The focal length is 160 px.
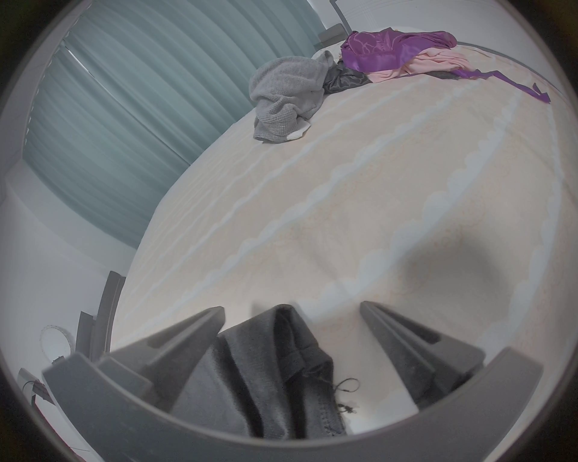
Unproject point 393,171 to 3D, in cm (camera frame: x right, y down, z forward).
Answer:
(8.0, -4.6, 10.2)

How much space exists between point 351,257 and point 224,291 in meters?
0.115

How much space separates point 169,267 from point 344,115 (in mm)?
382

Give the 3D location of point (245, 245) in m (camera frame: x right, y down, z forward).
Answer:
(-0.042, 0.014, 0.149)

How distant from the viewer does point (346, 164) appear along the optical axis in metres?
0.132

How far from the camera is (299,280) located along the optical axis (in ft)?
0.334

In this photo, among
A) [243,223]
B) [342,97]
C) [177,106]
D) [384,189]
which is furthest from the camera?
[177,106]

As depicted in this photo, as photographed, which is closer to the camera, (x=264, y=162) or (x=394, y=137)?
(x=394, y=137)

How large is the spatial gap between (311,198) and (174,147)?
1569 mm

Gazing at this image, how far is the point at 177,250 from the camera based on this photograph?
25.1 centimetres

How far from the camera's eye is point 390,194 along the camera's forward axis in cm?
9.5

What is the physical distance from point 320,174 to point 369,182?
0.050 metres

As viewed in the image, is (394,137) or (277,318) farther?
(394,137)

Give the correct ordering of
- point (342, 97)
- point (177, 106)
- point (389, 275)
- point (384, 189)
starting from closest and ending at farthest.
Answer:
point (389, 275) → point (384, 189) → point (342, 97) → point (177, 106)

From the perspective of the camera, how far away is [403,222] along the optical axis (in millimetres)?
82

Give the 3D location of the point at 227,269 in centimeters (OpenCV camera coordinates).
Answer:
(-6.1, 3.8, 14.6)

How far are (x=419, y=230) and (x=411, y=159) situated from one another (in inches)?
2.55

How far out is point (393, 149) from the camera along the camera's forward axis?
11.2 centimetres

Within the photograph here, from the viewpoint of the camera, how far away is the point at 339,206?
0.373 ft

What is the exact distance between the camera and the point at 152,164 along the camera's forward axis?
111.7 cm

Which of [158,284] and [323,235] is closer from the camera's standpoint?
[323,235]

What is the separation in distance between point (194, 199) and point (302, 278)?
364 millimetres

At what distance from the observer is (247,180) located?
0.224 metres
